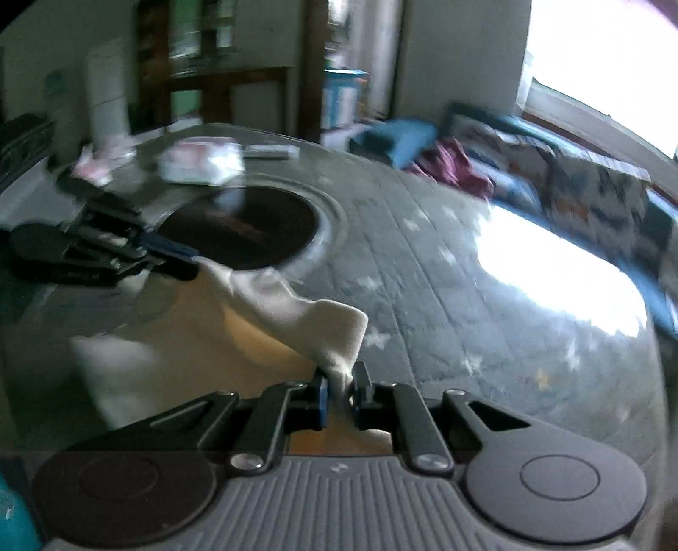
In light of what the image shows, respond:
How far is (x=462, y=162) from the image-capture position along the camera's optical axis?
134.9cm

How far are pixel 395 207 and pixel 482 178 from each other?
41.77 inches

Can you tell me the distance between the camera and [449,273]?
349 millimetres

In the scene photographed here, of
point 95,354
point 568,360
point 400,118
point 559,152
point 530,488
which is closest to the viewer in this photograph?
point 530,488

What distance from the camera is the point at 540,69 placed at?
1629 millimetres

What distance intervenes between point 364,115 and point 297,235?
14.654ft

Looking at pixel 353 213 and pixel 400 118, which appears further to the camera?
pixel 400 118

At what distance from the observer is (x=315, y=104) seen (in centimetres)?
233.3

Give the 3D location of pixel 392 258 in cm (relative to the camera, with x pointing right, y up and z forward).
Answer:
(6.1, 4.1, 36.0)

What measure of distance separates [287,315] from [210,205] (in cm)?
33.0

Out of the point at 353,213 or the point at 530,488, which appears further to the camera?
the point at 353,213

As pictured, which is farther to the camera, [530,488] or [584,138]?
[584,138]

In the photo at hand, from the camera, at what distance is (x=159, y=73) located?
301.5 cm

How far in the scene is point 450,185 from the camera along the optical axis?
126.5 centimetres

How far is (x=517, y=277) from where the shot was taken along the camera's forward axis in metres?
0.36

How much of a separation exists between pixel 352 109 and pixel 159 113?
7.714ft

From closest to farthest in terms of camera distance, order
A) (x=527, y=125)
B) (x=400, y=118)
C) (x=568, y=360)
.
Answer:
1. (x=568, y=360)
2. (x=527, y=125)
3. (x=400, y=118)

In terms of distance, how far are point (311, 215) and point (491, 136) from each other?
5.023ft

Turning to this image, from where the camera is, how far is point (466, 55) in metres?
1.39

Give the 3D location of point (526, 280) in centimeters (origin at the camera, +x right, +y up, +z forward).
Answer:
(24.1, 1.8, 35.3)

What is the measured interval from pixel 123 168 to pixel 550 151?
1.87 metres

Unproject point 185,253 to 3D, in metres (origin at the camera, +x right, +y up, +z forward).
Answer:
(-0.126, 0.034, 0.233)

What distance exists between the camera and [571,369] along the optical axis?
0.25 metres
